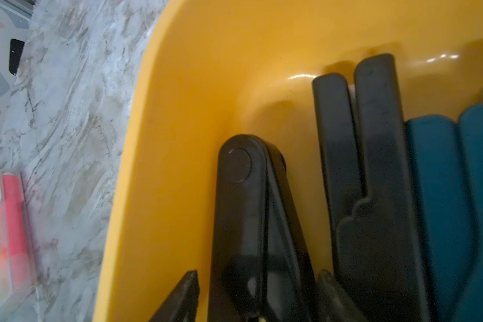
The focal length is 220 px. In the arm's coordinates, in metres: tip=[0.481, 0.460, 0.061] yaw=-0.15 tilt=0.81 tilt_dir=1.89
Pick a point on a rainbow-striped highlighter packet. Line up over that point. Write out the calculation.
Rainbow-striped highlighter packet: at (0, 234)
Spot straight below the gripper: (259, 282)
Gap right in the picture ≈ -0.293 m
Gap up in the picture ≈ 0.006 m
Picture right, in the arm's axes = (cos(yaw), sin(yaw)) = (cos(-0.15), sin(-0.15)) = (0.989, -0.149)
Picture up, in the arm's axes = (-sin(yaw), cos(yaw)) = (0.149, 0.989)
Move = gap right × picture right + gap up × picture up = -0.293 × (0.989, -0.149) + 0.006 × (0.149, 0.989) = (-0.289, 0.050) m
New position = tip + move = (0.481, 0.460) + (-0.289, 0.050) = (0.192, 0.510) m
Distance to move = √((-0.289)² + 0.050²) = 0.293 m
Lined up before the move (within 0.02 m)? 0.293 ≥ 0.02, so no
